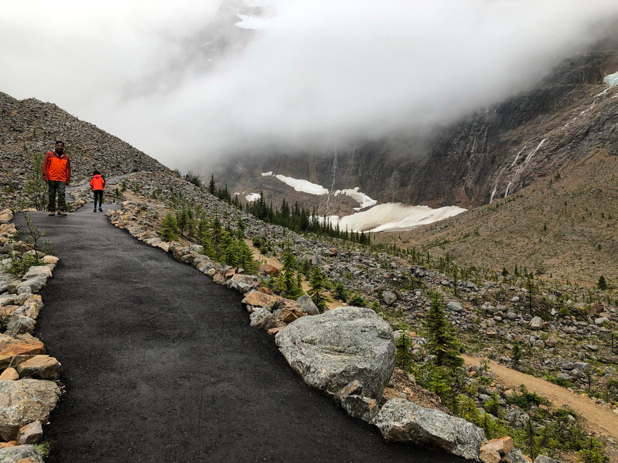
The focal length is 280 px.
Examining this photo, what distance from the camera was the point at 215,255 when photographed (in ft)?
48.4

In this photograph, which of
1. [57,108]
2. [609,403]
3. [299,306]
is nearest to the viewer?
[299,306]

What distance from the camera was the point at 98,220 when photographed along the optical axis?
53.8ft

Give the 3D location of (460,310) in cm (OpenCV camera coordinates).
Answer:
(1082, 564, 2027)

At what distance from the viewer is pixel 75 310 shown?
266 inches

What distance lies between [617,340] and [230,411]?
21.8 meters

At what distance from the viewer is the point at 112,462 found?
3492 millimetres

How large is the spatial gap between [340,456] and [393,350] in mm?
2762

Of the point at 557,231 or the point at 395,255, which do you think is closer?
the point at 395,255

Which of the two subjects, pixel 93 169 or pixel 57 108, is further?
pixel 57 108

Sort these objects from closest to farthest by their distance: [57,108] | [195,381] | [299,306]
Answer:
[195,381] → [299,306] → [57,108]

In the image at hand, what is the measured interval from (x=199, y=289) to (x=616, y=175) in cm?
10329

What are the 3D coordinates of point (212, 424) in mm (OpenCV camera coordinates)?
(-1456, 2899, 4258)

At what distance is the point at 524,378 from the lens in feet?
43.2

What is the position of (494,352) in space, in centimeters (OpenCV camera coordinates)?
(1032, 673, 1575)

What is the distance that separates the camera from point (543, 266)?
5191 centimetres

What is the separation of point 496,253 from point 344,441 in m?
75.5

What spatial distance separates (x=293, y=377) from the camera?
5.75 m

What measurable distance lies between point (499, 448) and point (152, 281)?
9529mm

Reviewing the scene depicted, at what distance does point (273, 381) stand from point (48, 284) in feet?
22.7

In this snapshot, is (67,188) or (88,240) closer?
(88,240)

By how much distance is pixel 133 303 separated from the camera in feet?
24.9

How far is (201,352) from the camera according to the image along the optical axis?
607 cm
